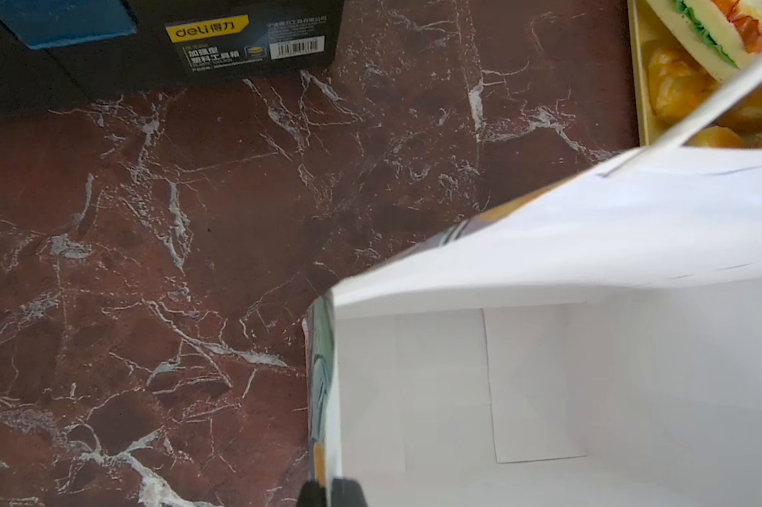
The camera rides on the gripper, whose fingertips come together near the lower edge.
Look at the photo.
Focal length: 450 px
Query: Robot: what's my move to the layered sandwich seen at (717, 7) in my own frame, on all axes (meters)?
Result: The TCP reaches the layered sandwich seen at (717, 7) after a tool-frame translation of 0.296 m right, 0.082 m up and 0.320 m forward.
